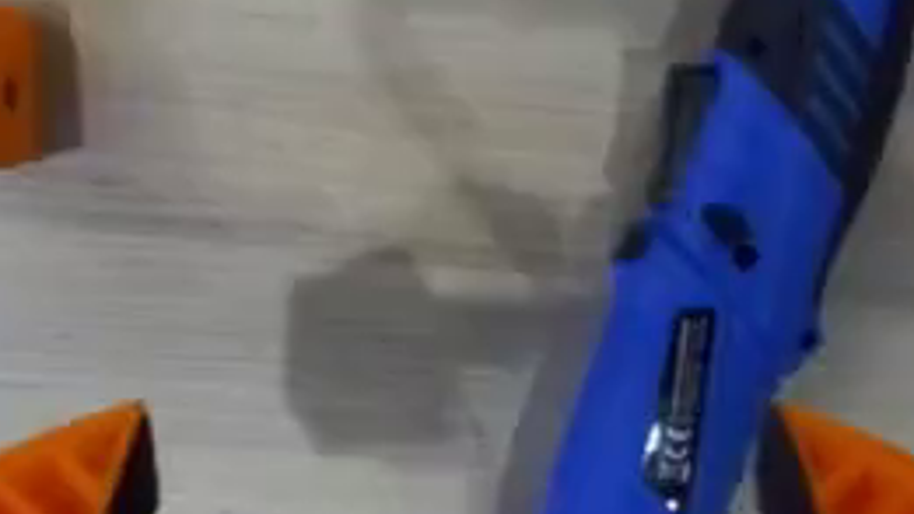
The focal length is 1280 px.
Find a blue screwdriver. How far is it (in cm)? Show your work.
Position in the image: (779, 103)
Edge pixels: (614, 257), (817, 325)
Span in pixels = sqrt((817 - 614)^2 + (325 - 257)^2) = 214 px
Physical span: about 5.1 cm
Distance = focal length * physical span / span in pixels = 1280 * 5.1 / 214 = 30.5 cm
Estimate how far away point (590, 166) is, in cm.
33.6
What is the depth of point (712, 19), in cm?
32.6
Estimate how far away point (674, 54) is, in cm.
32.8
